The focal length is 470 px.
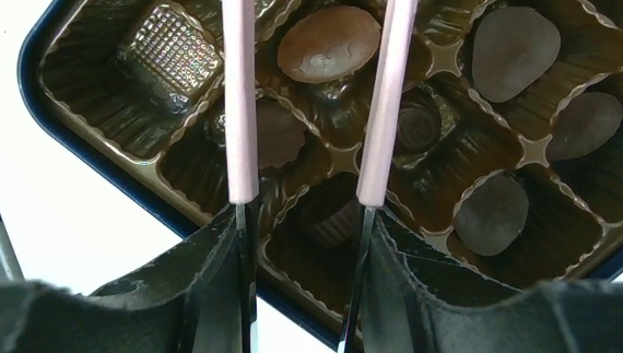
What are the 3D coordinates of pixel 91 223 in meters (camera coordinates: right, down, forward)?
(-0.096, 0.020, 0.206)

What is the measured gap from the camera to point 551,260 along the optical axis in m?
0.170

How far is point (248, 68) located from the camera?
0.113 meters

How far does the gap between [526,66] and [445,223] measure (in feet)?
0.207

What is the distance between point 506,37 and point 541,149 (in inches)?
1.68

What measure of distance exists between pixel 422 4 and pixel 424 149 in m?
0.054

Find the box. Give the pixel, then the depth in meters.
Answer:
(68, 99), 0.138 meters

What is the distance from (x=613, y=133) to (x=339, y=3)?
0.370 ft

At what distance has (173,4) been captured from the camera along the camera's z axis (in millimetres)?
136

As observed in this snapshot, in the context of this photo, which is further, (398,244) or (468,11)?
(468,11)

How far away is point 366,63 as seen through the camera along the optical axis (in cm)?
16.7

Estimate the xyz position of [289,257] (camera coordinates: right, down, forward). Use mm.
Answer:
(-8, 27, 162)

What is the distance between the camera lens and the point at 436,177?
175 millimetres

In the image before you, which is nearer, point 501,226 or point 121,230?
point 501,226

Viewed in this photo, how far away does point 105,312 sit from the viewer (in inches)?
1.70

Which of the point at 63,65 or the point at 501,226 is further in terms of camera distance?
the point at 501,226

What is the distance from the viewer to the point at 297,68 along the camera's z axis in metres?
0.163

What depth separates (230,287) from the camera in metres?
0.095
